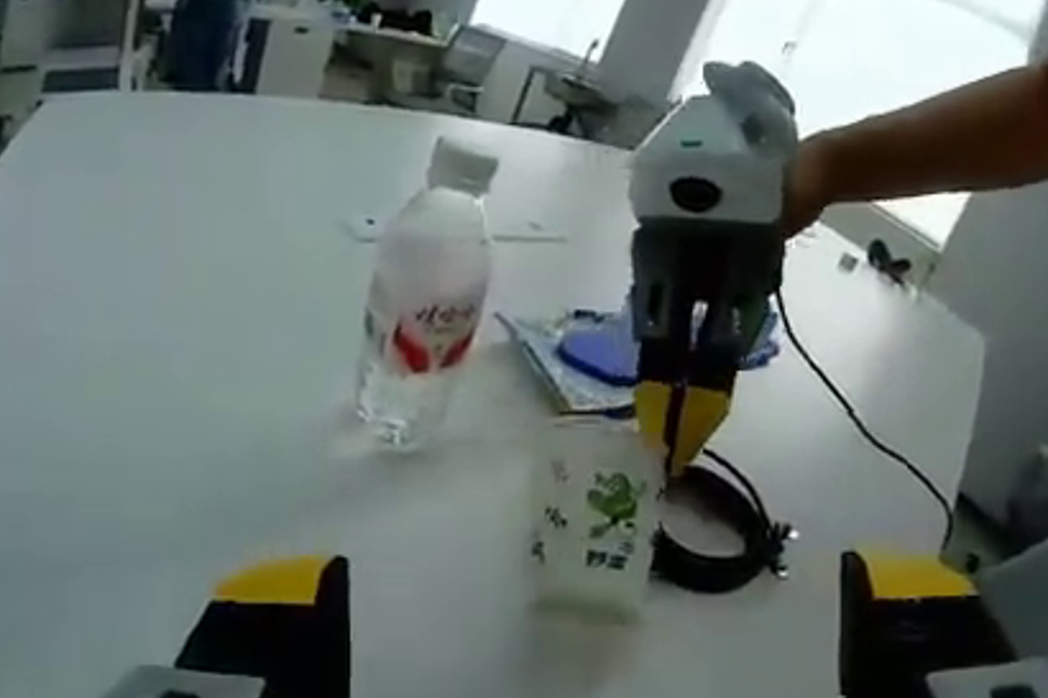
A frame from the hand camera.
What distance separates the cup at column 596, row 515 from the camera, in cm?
I'd estimate 21.9 centimetres.
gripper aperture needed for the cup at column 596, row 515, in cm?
I'd say 5.2 centimetres.
